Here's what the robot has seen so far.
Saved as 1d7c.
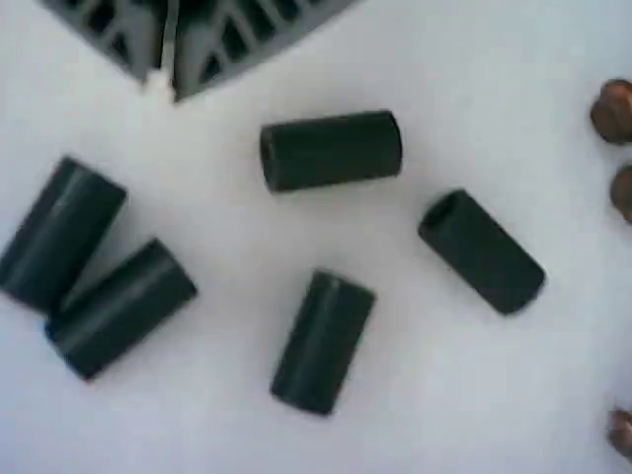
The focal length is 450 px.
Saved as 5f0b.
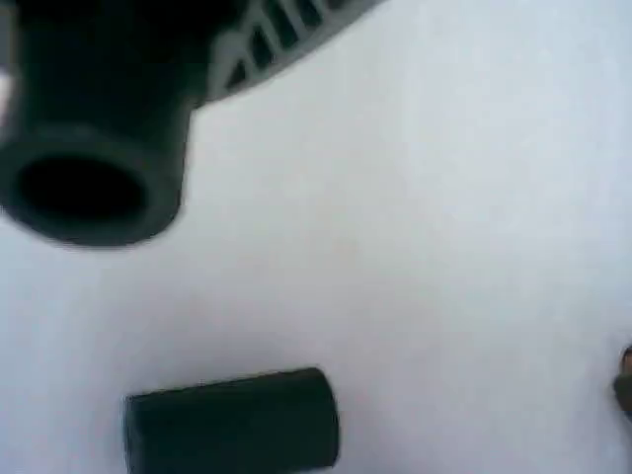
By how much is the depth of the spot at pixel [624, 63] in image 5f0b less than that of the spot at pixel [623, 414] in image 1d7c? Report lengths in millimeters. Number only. 53
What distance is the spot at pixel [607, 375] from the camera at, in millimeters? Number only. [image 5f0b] 187
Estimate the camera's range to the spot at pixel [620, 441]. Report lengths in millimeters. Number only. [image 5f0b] 188
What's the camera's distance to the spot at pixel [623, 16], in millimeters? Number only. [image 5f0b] 170
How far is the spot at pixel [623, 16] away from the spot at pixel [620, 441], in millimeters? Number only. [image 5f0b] 173
